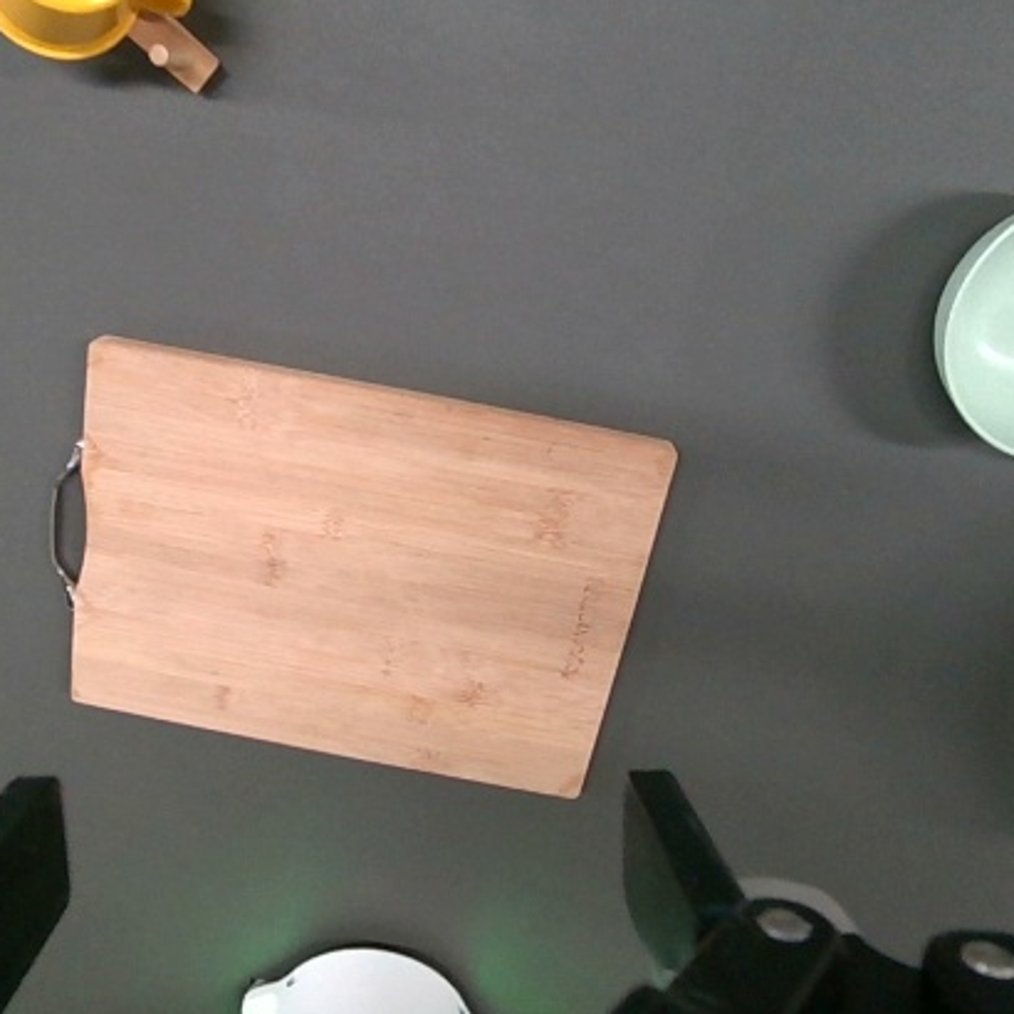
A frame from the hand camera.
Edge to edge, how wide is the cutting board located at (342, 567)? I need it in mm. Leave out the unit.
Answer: 325
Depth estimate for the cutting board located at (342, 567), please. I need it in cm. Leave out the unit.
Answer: 56.4
